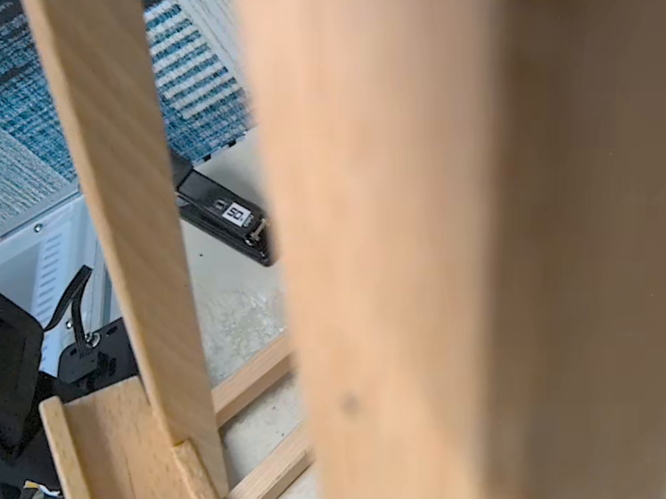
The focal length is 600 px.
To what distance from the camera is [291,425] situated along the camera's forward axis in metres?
0.404

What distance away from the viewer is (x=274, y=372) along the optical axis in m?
0.410

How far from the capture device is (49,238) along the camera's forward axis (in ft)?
2.225

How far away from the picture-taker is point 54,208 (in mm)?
706
